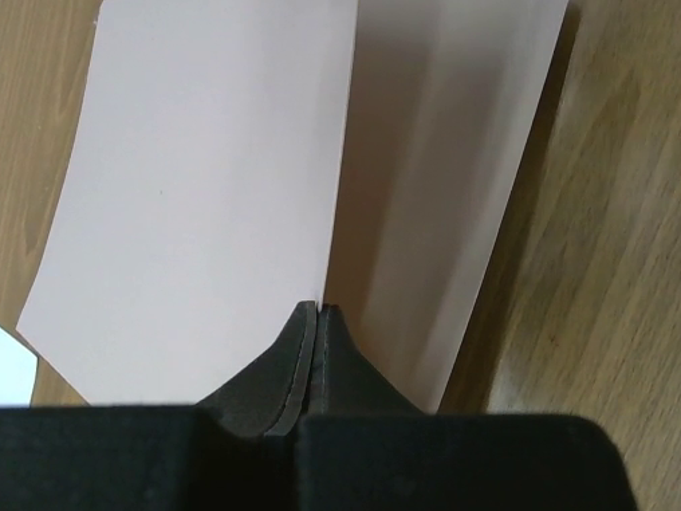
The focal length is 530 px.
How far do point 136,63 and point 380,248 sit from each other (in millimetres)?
216

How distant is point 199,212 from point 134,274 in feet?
0.22

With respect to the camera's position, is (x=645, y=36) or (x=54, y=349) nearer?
(x=645, y=36)

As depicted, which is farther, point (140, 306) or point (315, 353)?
point (140, 306)

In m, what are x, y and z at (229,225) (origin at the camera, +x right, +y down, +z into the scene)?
(-0.059, -0.016, 0.283)

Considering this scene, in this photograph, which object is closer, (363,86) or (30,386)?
(363,86)

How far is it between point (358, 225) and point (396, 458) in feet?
0.68

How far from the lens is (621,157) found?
186 mm

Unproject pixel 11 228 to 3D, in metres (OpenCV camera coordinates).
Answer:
(-0.257, -0.021, 0.407)

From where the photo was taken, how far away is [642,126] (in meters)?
0.18

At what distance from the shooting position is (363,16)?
0.798 ft

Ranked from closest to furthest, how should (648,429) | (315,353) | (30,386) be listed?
(315,353)
(648,429)
(30,386)

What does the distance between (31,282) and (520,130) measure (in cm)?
36.0

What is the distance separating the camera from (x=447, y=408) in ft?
0.71

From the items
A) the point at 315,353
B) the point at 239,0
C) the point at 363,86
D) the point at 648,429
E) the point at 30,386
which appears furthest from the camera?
the point at 30,386

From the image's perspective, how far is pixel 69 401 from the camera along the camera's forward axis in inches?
14.12

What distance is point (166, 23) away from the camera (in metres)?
0.32

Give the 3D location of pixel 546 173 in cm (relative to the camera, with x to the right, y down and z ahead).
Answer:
(7.9, -3.1, 20.0)

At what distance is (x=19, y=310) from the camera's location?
1.302 feet

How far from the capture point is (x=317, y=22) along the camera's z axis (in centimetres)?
25.7

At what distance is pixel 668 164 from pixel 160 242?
26.0cm

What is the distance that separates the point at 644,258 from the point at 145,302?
0.26 meters

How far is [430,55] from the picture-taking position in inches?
8.88
